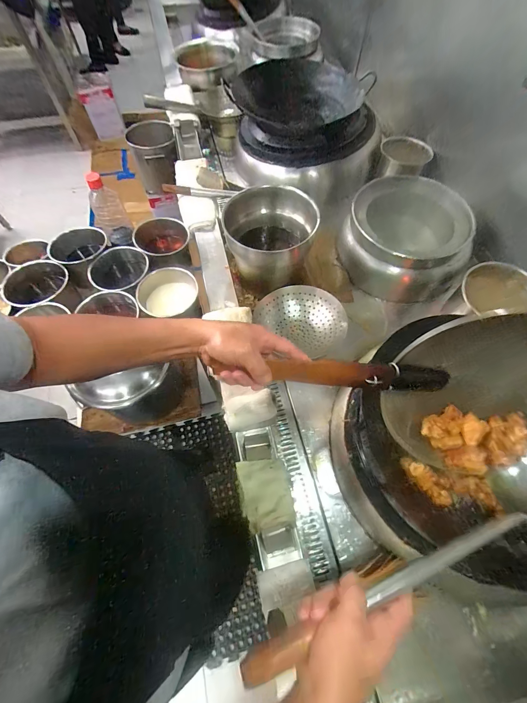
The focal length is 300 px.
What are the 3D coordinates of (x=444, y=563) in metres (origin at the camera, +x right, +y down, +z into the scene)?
(0.214, 0.251, 0.353)

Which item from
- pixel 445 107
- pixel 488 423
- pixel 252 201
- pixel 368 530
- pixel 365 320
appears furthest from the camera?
pixel 445 107

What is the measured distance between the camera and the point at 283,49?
53.86 inches

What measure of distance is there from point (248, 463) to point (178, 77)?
1635 mm

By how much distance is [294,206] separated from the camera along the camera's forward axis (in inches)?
30.97

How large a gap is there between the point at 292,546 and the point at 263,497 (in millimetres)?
95

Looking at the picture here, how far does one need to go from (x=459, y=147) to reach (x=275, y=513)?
126.0 cm

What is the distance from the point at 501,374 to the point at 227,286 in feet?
2.057

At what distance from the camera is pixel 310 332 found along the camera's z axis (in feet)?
2.594

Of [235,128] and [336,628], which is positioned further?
[235,128]

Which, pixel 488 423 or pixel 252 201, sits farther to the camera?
pixel 252 201

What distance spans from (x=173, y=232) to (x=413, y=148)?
33.03 inches

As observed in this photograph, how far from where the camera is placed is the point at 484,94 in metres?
0.883

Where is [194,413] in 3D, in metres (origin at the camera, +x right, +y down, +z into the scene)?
(-0.299, 0.267, 1.282)

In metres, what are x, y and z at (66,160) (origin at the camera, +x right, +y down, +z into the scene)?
(-1.266, -1.230, 1.918)

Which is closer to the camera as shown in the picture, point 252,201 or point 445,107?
point 252,201

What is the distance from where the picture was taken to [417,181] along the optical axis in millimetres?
838

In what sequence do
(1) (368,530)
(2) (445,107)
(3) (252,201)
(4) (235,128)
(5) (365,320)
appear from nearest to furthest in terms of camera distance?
(1) (368,530)
(3) (252,201)
(5) (365,320)
(2) (445,107)
(4) (235,128)

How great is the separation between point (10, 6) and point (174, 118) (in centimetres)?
127.3

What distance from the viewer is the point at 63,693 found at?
6.27 inches

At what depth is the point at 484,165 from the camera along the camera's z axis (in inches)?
38.65

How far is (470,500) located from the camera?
504 mm

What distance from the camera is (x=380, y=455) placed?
1.830ft
